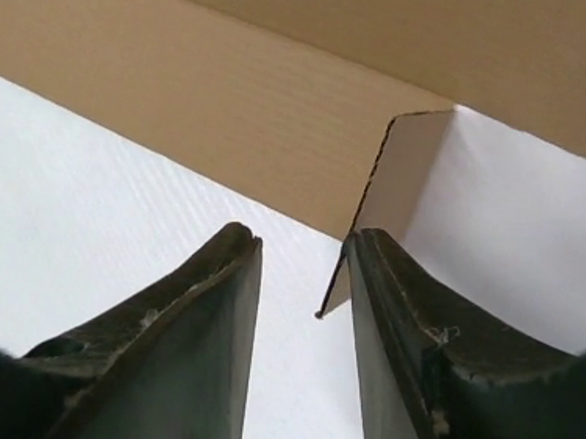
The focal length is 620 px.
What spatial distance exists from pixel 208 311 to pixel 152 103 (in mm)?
166

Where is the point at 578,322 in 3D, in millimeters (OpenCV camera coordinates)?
(87, 31, 185)

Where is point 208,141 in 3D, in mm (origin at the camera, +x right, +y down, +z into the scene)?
(-32, -30, 234)

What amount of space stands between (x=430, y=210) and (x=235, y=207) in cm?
7.5

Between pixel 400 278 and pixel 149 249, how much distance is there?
170 millimetres

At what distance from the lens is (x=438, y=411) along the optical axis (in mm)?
62

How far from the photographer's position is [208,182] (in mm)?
239

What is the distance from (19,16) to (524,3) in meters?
0.212

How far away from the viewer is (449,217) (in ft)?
0.648

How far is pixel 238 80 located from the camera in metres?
0.223

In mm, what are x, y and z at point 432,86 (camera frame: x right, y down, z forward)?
(45, -43, 194)

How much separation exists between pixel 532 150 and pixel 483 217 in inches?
1.02

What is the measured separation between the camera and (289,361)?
0.236m

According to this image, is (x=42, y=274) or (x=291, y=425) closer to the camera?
(x=291, y=425)

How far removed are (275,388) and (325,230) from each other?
0.068m

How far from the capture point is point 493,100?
0.185 metres

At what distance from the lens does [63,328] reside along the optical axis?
0.950 ft

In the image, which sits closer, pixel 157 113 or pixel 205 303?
pixel 205 303

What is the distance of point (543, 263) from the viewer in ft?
0.614

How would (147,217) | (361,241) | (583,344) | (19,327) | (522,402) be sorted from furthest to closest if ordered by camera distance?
1. (19,327)
2. (147,217)
3. (583,344)
4. (361,241)
5. (522,402)

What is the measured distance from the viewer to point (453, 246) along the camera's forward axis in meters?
0.199

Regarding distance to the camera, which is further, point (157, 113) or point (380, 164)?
point (157, 113)

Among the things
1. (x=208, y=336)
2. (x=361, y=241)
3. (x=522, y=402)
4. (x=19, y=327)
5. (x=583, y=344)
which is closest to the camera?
(x=522, y=402)
